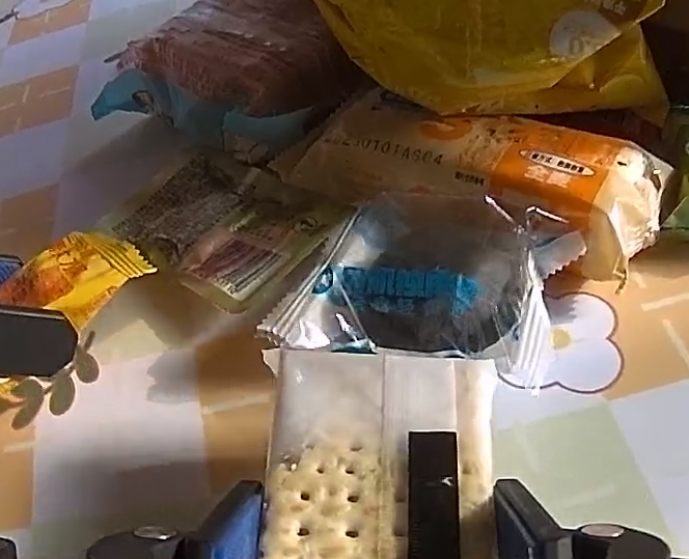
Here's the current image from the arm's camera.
Point 552,21 closer than point 38,16?
Yes

What's the depth of point 648,403 in this frame? Spell it out.
Twenty centimetres

How far is point 128,395 from me, looking through this camera? Spell it out.
Twenty-three centimetres

Going by depth from the camera, is point 323,166 the nearer one relative to point 521,451?
No

